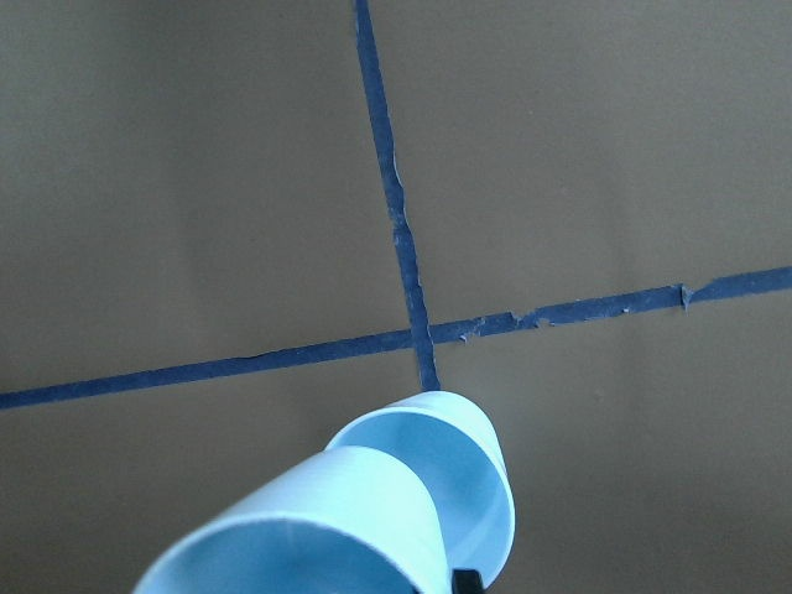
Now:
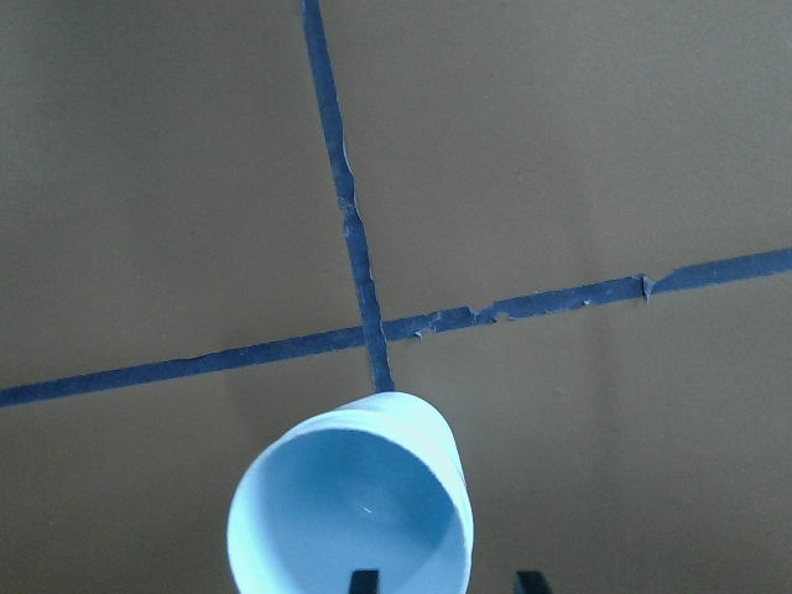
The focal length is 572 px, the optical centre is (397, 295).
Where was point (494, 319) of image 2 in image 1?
[536, 325]
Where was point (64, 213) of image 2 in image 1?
[135, 221]
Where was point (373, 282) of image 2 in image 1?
[420, 288]
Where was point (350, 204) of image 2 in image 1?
[400, 215]
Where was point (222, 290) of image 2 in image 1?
[279, 293]
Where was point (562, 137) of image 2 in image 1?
[604, 152]
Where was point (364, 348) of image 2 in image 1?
[412, 349]
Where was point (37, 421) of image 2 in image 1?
[111, 411]
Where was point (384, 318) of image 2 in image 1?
[431, 322]
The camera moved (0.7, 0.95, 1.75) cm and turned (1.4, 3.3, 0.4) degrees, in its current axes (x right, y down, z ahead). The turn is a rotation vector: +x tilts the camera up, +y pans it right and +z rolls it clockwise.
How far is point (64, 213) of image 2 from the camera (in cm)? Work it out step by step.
Match in image 1: (135, 221)
Lens distortion: small
Corrected for the turn = (135, 221) rotated by (-1.4, -3.3, -0.4) degrees = (94, 235)
Parallax in x = 94 - 64 = 30 px
Pixels from centre = 94 - 397 = -303 px
Depth = (focal length · move right - pixels from centre · move ahead) / parallax = (572 · 0.7 - (-303) · 1.75) / 30 = (400.4 - (-530.25)) / 30 = 930.65 / 30 = 31.0 cm
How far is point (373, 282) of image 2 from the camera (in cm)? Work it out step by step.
Match in image 1: (420, 288)
Lens distortion: small
Corrected for the turn = (420, 288) rotated by (-1.4, -3.3, -0.4) degrees = (387, 302)
Parallax in y = 302 - 282 = 20 px
Pixels from centre = 302 - 295 = 7 px
Depth = (focal length · move down - pixels from centre · move ahead) / parallax = (572 · 0.95 - 7 · 1.75) / 20 = (543.4 - 12.25) / 20 = 531.15 / 20 = 26.6 cm
